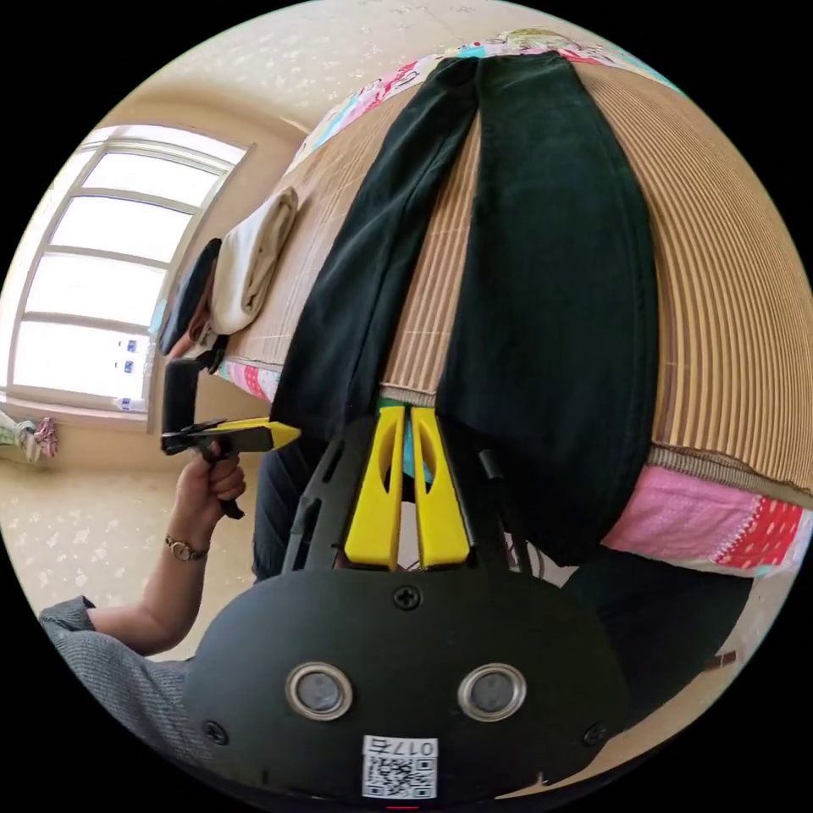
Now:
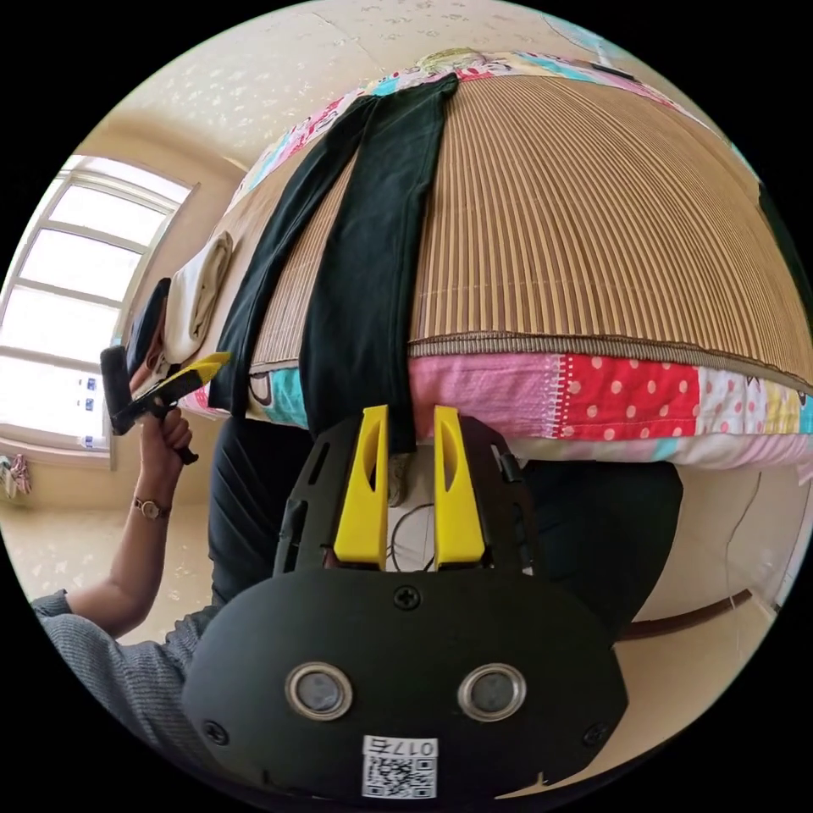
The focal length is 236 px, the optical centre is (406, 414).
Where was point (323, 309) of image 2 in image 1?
[489, 320]
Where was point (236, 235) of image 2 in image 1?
[303, 192]
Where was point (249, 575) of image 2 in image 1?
hidden
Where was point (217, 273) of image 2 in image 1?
[278, 234]
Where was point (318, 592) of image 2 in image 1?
on the gripper
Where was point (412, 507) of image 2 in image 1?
hidden
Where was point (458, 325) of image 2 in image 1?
[709, 436]
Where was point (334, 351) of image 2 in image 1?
[515, 406]
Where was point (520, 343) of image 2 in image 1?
[746, 478]
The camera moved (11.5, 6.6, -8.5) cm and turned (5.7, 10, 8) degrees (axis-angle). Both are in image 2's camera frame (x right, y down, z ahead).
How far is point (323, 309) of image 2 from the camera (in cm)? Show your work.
Match in image 1: (489, 320)
Lens distortion: too large to triangulate
Depth ≈ 24.4 cm
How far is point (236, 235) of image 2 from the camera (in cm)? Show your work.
Match in image 1: (303, 192)
Lens distortion: too large to triangulate
Depth ≈ 55.1 cm
